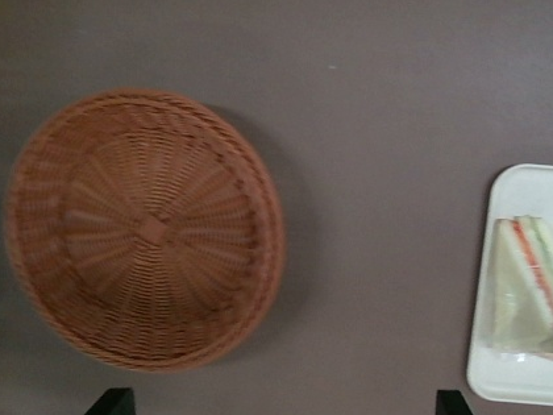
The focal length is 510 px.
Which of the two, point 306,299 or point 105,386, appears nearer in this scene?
point 306,299

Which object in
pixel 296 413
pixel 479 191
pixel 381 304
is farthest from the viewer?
pixel 296 413

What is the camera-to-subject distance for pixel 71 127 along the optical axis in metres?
0.537

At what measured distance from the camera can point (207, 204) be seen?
558 mm

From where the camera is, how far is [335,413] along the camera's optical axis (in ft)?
1.923

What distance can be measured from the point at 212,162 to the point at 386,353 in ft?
0.940

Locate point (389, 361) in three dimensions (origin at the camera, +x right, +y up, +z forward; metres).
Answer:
(0.129, -0.176, 0.566)

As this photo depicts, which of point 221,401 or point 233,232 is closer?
point 233,232

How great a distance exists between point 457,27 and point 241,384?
0.459 metres

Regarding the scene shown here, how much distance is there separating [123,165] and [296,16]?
241 millimetres

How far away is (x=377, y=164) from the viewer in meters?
0.536

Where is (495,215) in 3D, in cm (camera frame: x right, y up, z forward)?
(23.1, -0.8, 51.9)

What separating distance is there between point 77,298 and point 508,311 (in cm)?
47.8

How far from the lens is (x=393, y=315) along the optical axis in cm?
55.7

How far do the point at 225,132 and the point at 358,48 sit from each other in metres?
0.162

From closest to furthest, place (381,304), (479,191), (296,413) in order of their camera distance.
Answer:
(479,191) → (381,304) → (296,413)

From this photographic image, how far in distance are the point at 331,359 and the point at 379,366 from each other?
57mm

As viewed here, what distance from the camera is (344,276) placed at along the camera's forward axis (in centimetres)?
56.0

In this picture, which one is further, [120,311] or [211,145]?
[120,311]

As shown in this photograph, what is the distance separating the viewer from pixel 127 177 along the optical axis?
57.1 cm

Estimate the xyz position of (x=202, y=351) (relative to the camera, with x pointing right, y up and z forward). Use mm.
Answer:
(-78, -152, 542)

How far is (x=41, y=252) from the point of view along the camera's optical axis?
0.577 meters

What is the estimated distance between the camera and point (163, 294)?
0.583 meters
